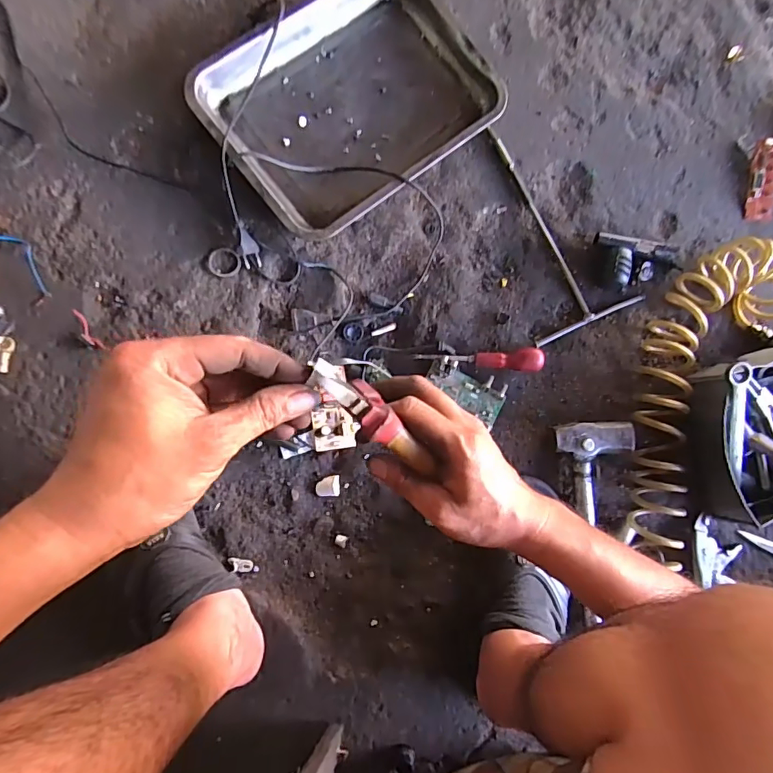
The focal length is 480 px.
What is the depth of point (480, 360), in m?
0.64
